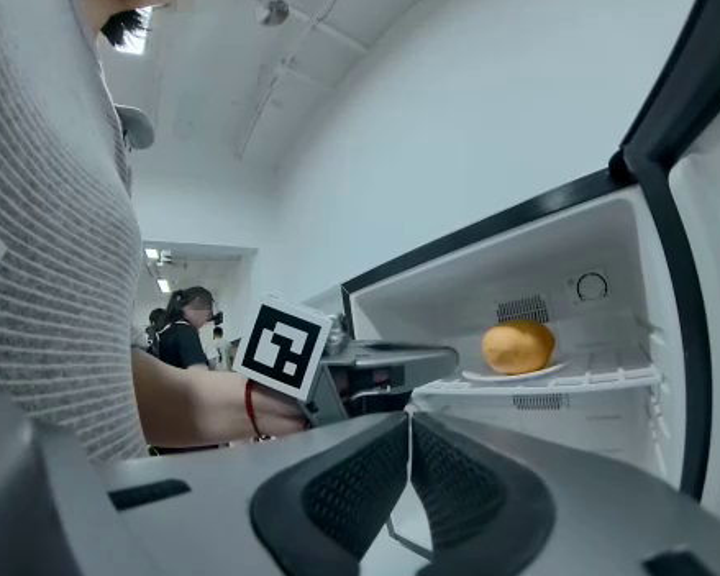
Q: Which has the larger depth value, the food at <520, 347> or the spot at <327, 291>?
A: the spot at <327, 291>
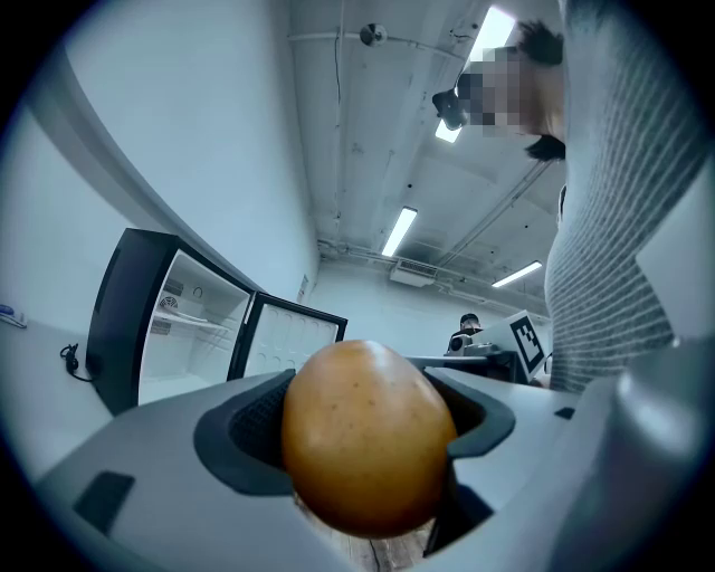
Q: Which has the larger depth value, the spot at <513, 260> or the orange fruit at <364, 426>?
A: the spot at <513, 260>
